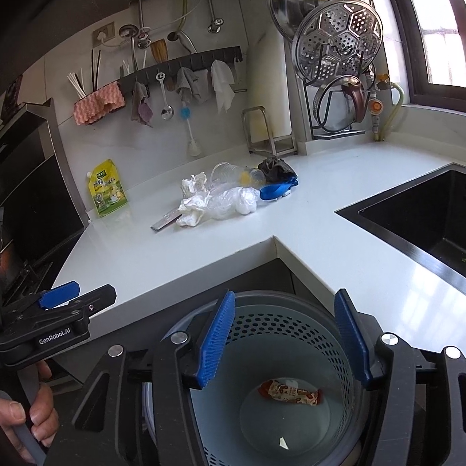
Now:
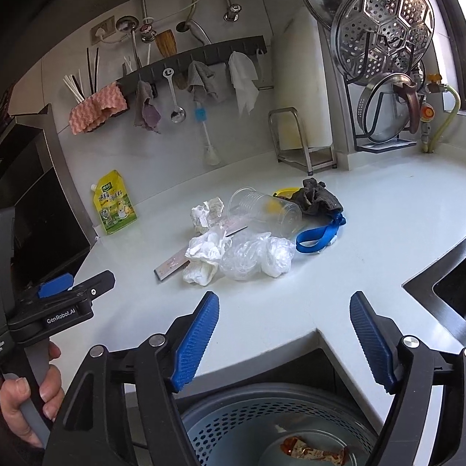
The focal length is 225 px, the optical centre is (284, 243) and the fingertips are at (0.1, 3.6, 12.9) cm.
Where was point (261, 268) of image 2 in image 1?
[235, 208]
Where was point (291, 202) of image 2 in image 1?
[257, 169]
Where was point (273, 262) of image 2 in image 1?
[243, 202]
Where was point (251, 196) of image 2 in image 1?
[228, 167]
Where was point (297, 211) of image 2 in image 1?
[262, 176]
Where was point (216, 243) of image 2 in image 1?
[202, 199]
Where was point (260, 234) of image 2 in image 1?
[235, 187]
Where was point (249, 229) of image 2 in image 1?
[226, 187]
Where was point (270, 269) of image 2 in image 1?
[242, 208]
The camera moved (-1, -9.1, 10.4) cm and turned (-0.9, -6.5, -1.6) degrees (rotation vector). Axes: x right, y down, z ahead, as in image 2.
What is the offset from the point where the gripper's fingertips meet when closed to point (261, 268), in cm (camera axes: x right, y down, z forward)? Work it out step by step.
Same point in image 1: (235, 208)
Lens distortion: small
With the camera's turn undone = (235, 208) rotated by (0.9, 6.5, 1.6) degrees = (262, 204)
Disparity in y = 204 − 268 = -64 px
Pixels from centre = 204 − 243 = -39 px
Depth = (focal length × move down − pixels from centre × move ahead) ÷ disparity = (225 × (-9.1) − (-39) × 10.4) ÷ (-64) = (-2047.5 − (-405.6)) ÷ (-64) = -1641.9 ÷ (-64) = 25.7 cm
Right of the camera = (x − centre x) × depth ÷ focal length = (261 − 284) × 25.7 ÷ 225 = -2.6 cm
Down from the camera = (y − centre y) × depth ÷ focal length = (268 − 243) × 25.7 ÷ 225 = 2.9 cm
From the fingertips = (right, down, depth) − fingertips = (-2.6, 2.9, 25.7) − (0.1, 3.6, 12.9) = (-2.7, -0.7, 12.8) cm
Is that point where the fingertips would close? no
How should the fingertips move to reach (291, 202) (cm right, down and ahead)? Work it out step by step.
Same point in image 1: (257, 169)
Lens distortion: too large to triangulate
Depth ≈ 30.1 cm
Right of the camera = (x − centre x) × depth ÷ focal length = (291 − 284) × 30.1 ÷ 225 = 0.9 cm
Down from the camera = (y − centre y) × depth ÷ focal length = (202 − 243) × 30.1 ÷ 225 = -5.5 cm
From the fingertips = (right, down, depth) − fingertips = (0.9, -5.5, 30.1) − (0.1, 3.6, 12.9) = (0.8, -9.1, 17.2) cm
Is that point where the fingertips would close? no
